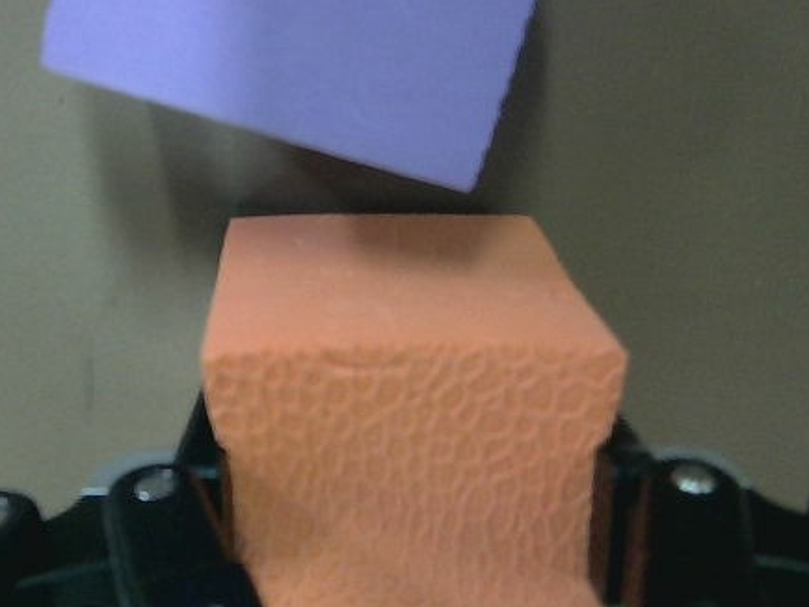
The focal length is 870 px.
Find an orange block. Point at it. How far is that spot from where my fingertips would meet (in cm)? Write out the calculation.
Where the fingertips would meet: at (397, 400), depth ≈ 15.9 cm
Orange block: at (413, 373), depth ≈ 12.1 cm
Ahead = object depth - fingertip depth = 12.1 - 15.9 = -3.8 cm
Right of the fingertips ≈ 0.0 cm
Down from the fingertips ≈ -1.3 cm
Straight-line distance = √(ahead² + right² + down²) = √((-3.8)² + 0.0² + (-1.3)²) = 4.0 cm
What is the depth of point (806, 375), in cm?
19.0
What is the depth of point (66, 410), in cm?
19.1
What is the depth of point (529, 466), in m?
0.12
